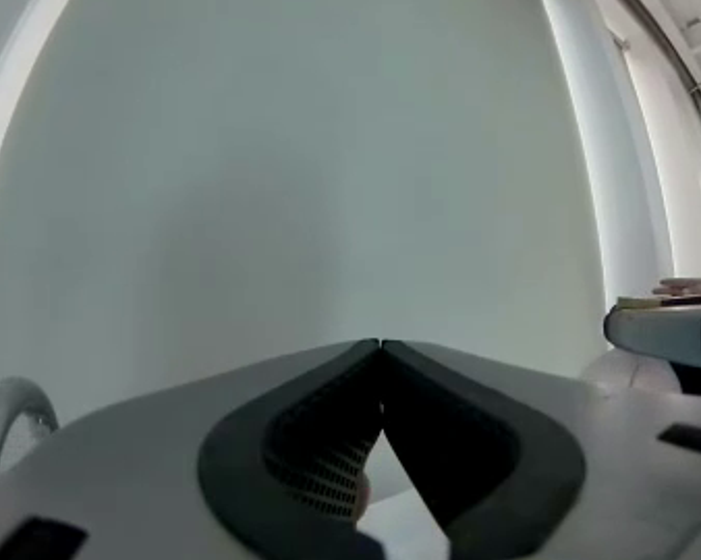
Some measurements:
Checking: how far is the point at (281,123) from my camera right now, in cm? 47.3 cm
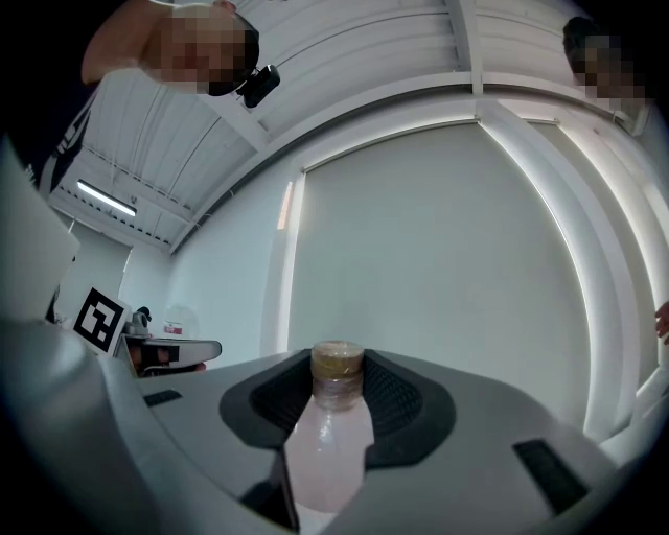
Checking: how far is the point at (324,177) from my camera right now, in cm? 117.0 cm
